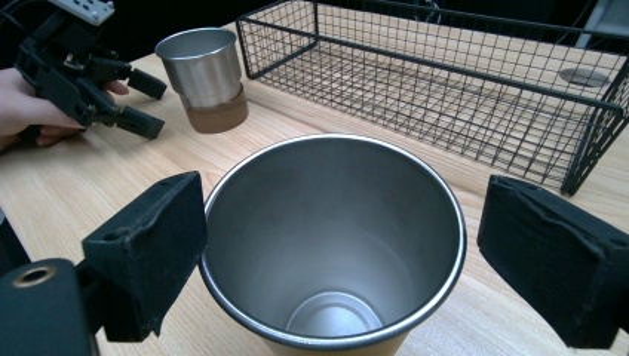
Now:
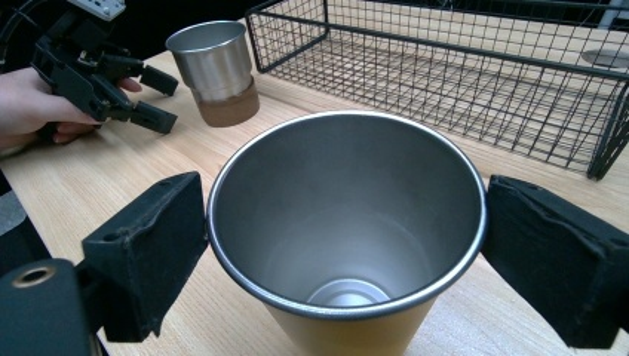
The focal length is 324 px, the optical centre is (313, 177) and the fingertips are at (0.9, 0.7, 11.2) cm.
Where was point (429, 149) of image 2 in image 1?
[415, 176]
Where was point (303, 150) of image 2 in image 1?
[296, 170]
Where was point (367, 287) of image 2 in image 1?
[353, 300]
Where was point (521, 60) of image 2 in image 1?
[501, 81]
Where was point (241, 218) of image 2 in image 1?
[231, 232]
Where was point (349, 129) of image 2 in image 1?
[342, 152]
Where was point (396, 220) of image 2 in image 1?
[384, 240]
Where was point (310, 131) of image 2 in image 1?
[304, 152]
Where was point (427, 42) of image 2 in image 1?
[414, 59]
